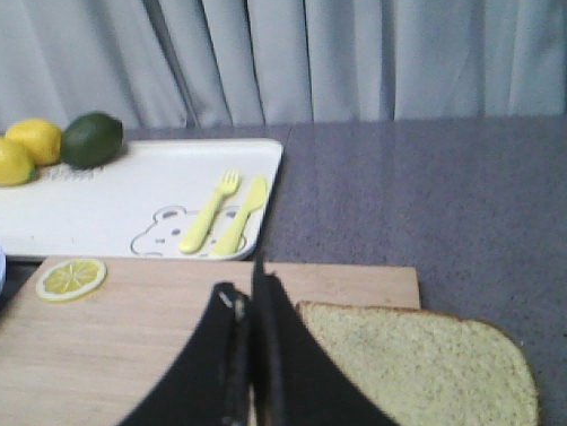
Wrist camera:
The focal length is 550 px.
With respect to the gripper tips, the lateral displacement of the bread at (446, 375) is 4.7 inches right.
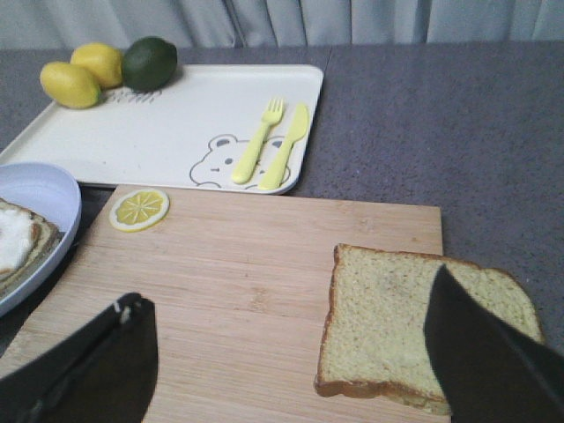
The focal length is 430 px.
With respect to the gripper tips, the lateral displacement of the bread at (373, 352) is 2.4 inches right.
